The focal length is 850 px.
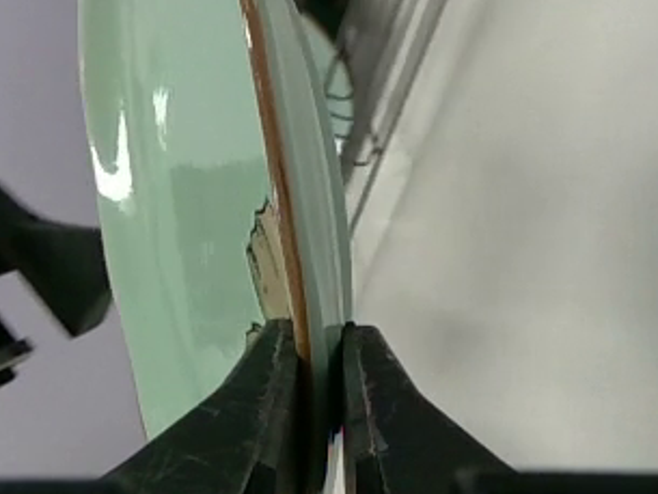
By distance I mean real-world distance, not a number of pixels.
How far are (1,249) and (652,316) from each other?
30.2 cm

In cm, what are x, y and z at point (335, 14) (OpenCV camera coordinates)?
(0.5, -18.5, 66.8)

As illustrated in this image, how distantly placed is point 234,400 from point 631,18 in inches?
12.66

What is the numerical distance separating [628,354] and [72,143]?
65.1 cm

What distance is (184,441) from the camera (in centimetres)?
8.9

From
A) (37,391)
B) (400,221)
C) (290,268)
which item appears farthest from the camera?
(37,391)

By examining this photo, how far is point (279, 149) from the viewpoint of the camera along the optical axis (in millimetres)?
122

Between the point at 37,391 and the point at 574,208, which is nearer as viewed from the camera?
the point at 574,208

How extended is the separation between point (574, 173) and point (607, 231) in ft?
0.14

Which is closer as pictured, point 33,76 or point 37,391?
point 33,76

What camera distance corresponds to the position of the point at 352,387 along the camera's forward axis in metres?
0.11

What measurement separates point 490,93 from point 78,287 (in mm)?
250

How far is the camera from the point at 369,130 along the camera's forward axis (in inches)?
25.18

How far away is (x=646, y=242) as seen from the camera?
33.5 cm

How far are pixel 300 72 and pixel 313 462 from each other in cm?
5.9

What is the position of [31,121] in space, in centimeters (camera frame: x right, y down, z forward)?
(-29.5, -12.4, 83.5)

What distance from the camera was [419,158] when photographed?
571 millimetres

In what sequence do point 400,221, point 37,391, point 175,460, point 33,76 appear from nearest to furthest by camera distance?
point 175,460 → point 400,221 → point 33,76 → point 37,391

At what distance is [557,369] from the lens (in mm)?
380

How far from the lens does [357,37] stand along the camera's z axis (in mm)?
709

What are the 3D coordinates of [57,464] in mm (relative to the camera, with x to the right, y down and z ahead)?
(-293, 234, 919)

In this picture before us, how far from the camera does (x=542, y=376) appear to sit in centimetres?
39.1
